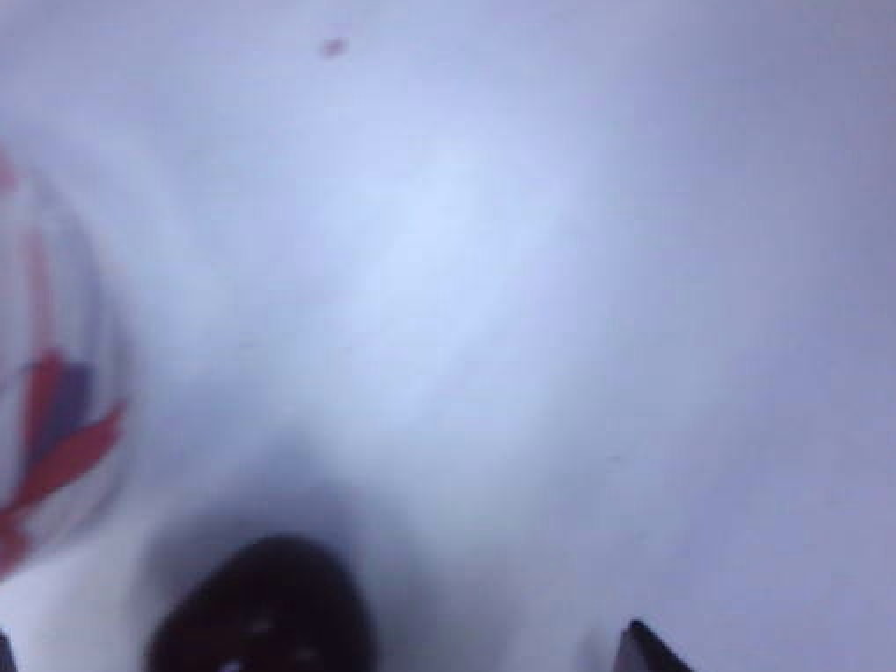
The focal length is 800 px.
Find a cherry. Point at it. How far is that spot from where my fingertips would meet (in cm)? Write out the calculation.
Where the fingertips would meet: at (315, 627), depth ≈ 9.6 cm
Cherry: at (261, 637), depth ≈ 10.0 cm
Forward = object depth − fingertip depth = 10.0 − 9.6 = 0.4 cm
Right of the fingertips ≈ -0.7 cm
Down from the fingertips ≈ 0.3 cm
Straight-line distance = √(forward² + right² + down²) = √(0.4² + (-0.7)² + 0.3²) = 0.9 cm
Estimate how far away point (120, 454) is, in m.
0.124
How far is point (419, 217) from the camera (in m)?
0.126
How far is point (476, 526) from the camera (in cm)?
12.2
